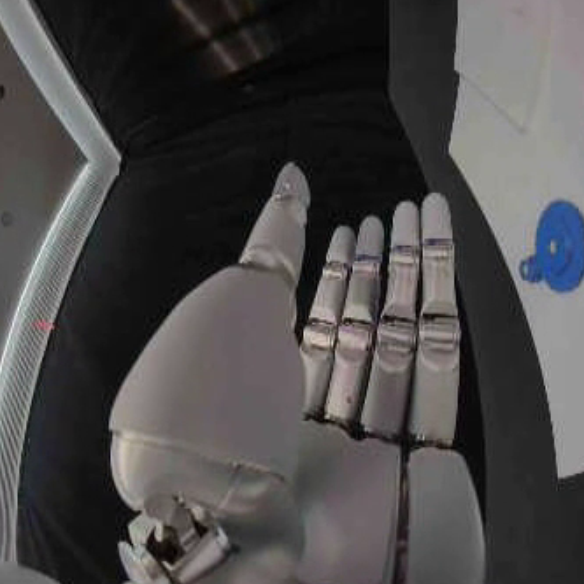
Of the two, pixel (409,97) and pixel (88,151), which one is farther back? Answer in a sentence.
The farther one is pixel (88,151).
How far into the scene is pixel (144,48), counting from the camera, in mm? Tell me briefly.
About 893 mm from the camera.
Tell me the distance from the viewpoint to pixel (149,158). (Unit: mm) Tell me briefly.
About 1341 mm from the camera.
